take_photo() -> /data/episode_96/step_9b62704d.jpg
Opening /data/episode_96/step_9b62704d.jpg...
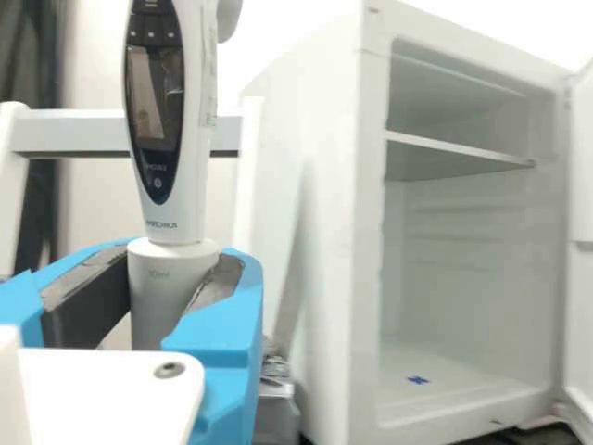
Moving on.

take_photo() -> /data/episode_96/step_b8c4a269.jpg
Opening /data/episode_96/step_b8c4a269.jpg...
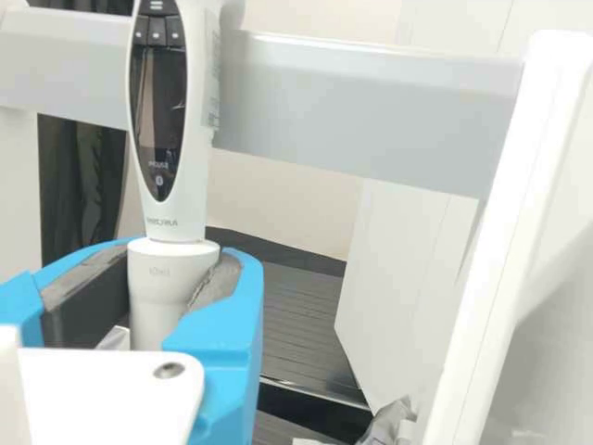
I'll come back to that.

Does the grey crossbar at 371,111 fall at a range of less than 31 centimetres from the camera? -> Yep
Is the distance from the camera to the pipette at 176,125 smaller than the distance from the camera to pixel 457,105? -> Yep
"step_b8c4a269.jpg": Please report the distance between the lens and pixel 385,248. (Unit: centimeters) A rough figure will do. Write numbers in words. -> Forty centimetres
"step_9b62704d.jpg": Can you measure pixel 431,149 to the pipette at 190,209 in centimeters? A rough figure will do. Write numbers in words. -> Thirty-eight centimetres
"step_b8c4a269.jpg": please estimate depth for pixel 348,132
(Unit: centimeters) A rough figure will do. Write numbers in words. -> Sixteen centimetres
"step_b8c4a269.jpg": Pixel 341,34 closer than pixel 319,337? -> Nope
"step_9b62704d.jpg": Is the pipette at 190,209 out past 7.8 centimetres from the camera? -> Yep
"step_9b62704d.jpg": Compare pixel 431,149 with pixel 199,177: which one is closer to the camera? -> Pixel 199,177
